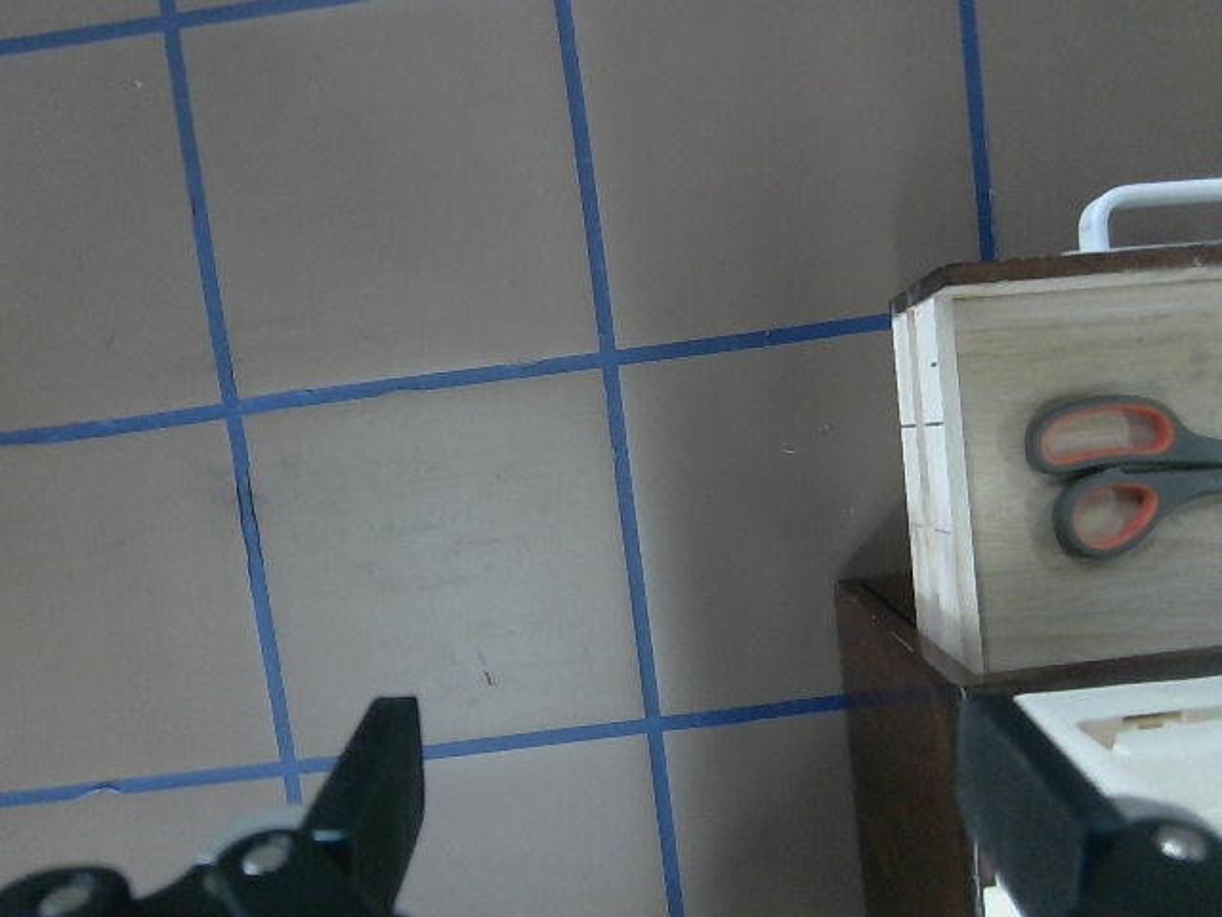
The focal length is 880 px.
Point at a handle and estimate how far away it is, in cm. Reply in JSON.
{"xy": [1104, 514], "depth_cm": 43.2}
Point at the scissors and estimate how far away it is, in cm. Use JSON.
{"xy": [1131, 459], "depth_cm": 42.6}
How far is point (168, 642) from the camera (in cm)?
56.9
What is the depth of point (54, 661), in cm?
57.1
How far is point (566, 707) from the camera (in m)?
0.57
